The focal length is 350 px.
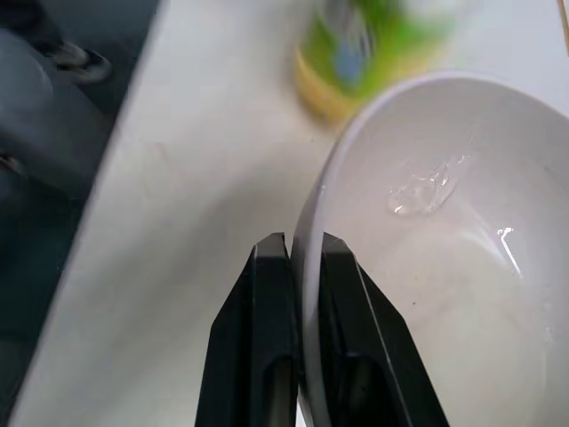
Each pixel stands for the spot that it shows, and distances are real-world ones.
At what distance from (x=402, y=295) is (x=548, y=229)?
70 millimetres

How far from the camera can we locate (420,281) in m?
0.141

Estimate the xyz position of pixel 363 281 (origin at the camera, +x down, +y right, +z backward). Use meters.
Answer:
(0.014, 0.017, -0.070)

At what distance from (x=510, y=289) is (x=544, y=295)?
0.013m

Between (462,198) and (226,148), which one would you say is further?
(226,148)

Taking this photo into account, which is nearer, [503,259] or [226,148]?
[503,259]

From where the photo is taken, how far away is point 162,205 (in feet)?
0.660

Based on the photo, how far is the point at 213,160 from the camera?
21.7cm

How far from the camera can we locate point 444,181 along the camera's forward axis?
0.147 metres

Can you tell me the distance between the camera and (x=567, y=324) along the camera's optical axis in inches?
5.56

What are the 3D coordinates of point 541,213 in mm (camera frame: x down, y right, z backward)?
(0, 110, -146)

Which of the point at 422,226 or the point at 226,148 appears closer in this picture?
the point at 422,226

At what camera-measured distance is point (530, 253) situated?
0.151m

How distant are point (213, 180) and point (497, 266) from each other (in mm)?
154

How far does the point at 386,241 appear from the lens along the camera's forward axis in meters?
0.142

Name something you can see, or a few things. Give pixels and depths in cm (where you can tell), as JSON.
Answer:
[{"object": "bowl", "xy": [444, 268], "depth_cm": 14.6}, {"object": "small clear blob", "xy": [427, 190]}]

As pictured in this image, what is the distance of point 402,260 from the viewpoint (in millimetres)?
142

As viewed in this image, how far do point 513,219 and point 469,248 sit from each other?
2.3 centimetres
